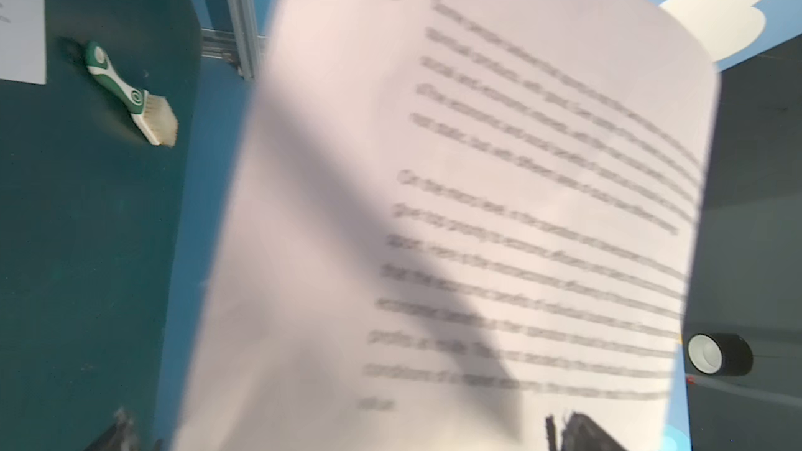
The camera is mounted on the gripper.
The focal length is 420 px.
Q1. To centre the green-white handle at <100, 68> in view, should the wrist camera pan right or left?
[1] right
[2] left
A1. 2

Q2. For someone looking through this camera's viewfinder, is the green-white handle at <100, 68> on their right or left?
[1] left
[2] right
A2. 1

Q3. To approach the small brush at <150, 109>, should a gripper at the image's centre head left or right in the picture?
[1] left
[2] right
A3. 1

